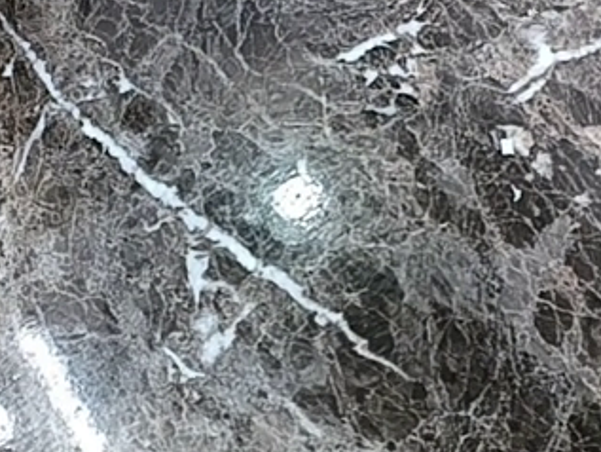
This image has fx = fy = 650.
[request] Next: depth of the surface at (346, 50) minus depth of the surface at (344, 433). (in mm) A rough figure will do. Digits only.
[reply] 53
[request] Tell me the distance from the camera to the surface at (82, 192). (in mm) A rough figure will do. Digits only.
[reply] 263
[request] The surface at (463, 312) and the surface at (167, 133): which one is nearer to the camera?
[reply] surface at (463, 312)
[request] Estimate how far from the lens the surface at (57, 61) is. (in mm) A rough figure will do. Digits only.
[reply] 292
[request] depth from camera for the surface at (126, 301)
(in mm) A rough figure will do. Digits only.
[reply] 243
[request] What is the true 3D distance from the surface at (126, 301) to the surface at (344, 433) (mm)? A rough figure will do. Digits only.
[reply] 96
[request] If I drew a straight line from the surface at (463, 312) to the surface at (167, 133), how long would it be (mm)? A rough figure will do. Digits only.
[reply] 139
